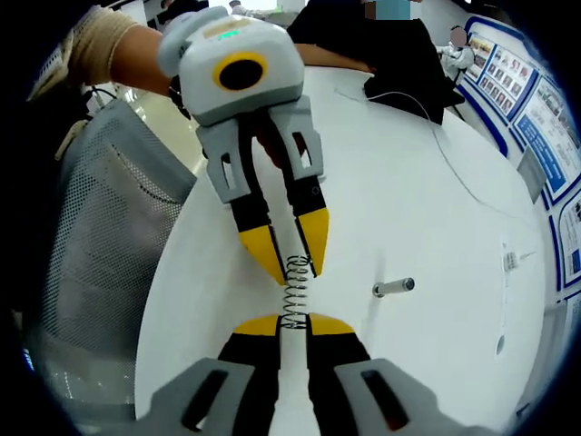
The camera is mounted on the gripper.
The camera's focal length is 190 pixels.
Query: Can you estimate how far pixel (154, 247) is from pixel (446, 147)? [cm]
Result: They're about 59.4 cm apart.
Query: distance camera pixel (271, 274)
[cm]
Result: Roughly 13.0 cm from the viewpoint.
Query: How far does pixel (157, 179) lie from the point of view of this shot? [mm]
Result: Depth: 194 mm.
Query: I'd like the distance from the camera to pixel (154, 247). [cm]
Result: Approximately 23.0 cm.
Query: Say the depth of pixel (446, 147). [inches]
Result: Around 12.0 in.
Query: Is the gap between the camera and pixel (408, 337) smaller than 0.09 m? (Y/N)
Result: N
